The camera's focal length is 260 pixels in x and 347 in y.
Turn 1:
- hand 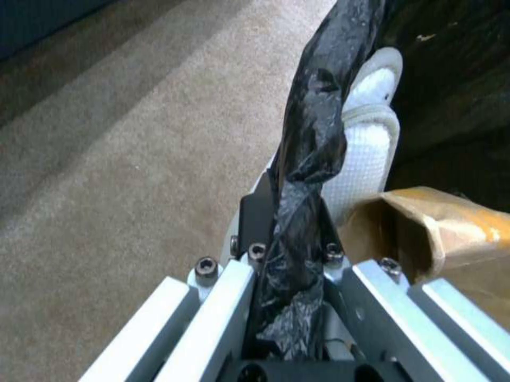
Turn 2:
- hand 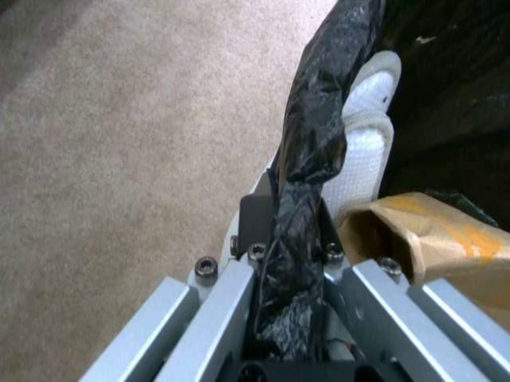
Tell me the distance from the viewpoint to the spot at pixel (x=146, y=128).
21.1 inches
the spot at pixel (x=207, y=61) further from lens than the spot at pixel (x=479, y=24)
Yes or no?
yes
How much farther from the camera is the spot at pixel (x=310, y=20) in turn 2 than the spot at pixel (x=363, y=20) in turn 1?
30.7 inches
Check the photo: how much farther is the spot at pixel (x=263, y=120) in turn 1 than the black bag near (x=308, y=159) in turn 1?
19.9 inches
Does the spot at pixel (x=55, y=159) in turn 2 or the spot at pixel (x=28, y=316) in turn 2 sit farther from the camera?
the spot at pixel (x=55, y=159) in turn 2
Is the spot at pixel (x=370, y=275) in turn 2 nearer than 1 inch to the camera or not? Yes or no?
no
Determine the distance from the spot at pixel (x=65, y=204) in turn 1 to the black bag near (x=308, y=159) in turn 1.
18.2 inches
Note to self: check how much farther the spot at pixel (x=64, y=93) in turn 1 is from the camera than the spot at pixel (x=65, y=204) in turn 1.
3.2 inches
